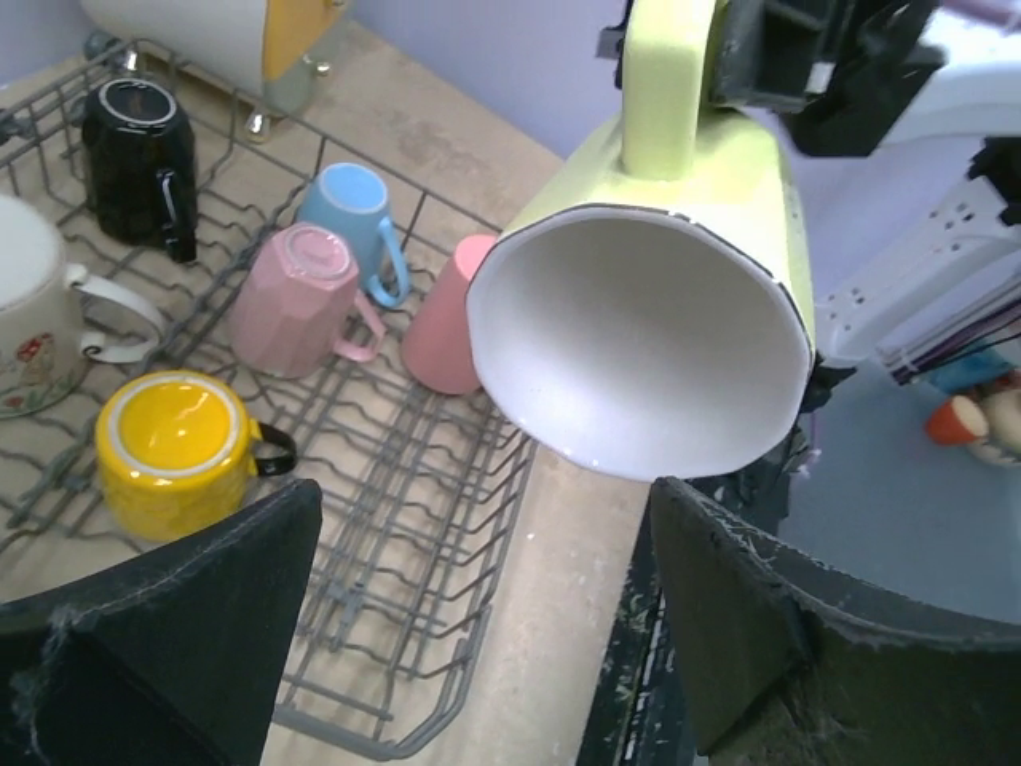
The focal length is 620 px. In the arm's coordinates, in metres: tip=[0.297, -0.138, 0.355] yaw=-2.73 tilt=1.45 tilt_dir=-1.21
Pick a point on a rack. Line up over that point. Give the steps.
Rack: pixel (420, 469)
Where the gripper would land: (305, 697)
Error right in the image ≈ 0.061 m
Error up in the image ≈ 0.178 m
Image right, in the arm's axes = (cos(yaw), sin(yaw)) = (cos(-2.73), sin(-2.73)) = (-0.916, -0.400)
Image up, in the arm's axes = (-sin(yaw), cos(yaw)) = (0.400, -0.916)
Move = error right × image right + error up × image up = 0.061 × (-0.916, -0.400) + 0.178 × (0.400, -0.916) = (0.015, -0.187) m
New position = tip + move = (0.297, -0.138) + (0.015, -0.187) = (0.312, -0.325) m
Distance to move = √(0.015² + (-0.187)²) = 0.188 m
Already lined up (within 0.02 m)? 0.188 ≥ 0.02, so no
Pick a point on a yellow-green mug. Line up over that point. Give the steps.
Yellow-green mug: pixel (640, 307)
Where the gripper would land: (305, 697)
Error right in the image ≈ 0.035 m
Error up in the image ≈ 0.050 m
Image right, in the arm's axes = (cos(yaw), sin(yaw)) = (cos(-2.73), sin(-2.73)) = (-0.916, -0.400)
Image up, in the arm's axes = (-sin(yaw), cos(yaw)) = (0.400, -0.916)
Move = error right × image right + error up × image up = 0.035 × (-0.916, -0.400) + 0.050 × (0.400, -0.916) = (-0.012, -0.060) m
New position = tip + move = (0.297, -0.138) + (-0.012, -0.060) = (0.285, -0.198) m
Distance to move = √((-0.012)² + (-0.060)²) = 0.061 m
Already lined up (within 0.02 m)? 0.061 ≥ 0.02, so no
